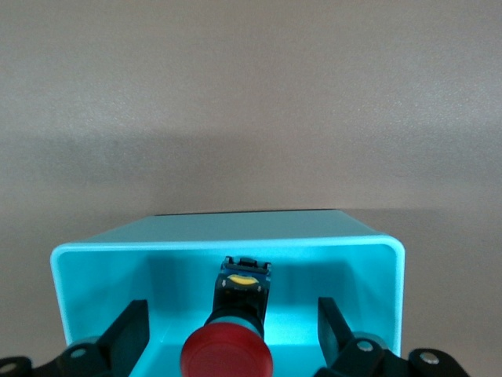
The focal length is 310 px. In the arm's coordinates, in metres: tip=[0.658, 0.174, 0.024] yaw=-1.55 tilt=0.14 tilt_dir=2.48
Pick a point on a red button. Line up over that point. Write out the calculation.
Red button: at (227, 357)
Going straight down, the gripper lands at: (241, 279)
Error right in the image ≈ 0.005 m (measured in the arm's xy plane; from this camera angle, the point appears left of the landing spot)
Error up in the image ≈ 0.009 m (measured in the arm's xy plane; from this camera angle, the point appears below the landing spot)
Image right, in the arm's axes = (cos(yaw), sin(yaw)) = (cos(-1.55), sin(-1.55)) = (0.021, -1.000)
Image up, in the arm's axes = (-sin(yaw), cos(yaw)) = (1.000, 0.021)
Move = error right * image right + error up * image up = 0.005 * (0.021, -1.000) + 0.009 * (1.000, 0.021) = (0.009, -0.005) m
Goal = tip + move = (0.658, 0.174) + (0.009, -0.005) = (0.667, 0.169) m
Length of the move = sqrt(0.009^2 + (-0.005)^2) = 0.010 m
Lined up to begin with (within 0.02 m)? 0.010 < 0.02, so yes
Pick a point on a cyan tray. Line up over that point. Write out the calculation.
Cyan tray: at (376, 259)
Going straight down, the gripper lands at: (241, 279)
Error right in the image ≈ 0.068 m
Error up in the image ≈ 0.035 m
Image right, in the arm's axes = (cos(yaw), sin(yaw)) = (cos(-1.55), sin(-1.55)) = (0.021, -1.000)
Image up, in the arm's axes = (-sin(yaw), cos(yaw)) = (1.000, 0.021)
Move = error right * image right + error up * image up = 0.068 * (0.021, -1.000) + 0.035 * (1.000, 0.021) = (0.036, -0.067) m
Goal = tip + move = (0.658, 0.174) + (0.036, -0.067) = (0.694, 0.107) m
Length of the move = sqrt(0.036^2 + (-0.067)^2) = 0.076 m
Lined up to begin with (within 0.02 m)? 0.076 >= 0.02, so no
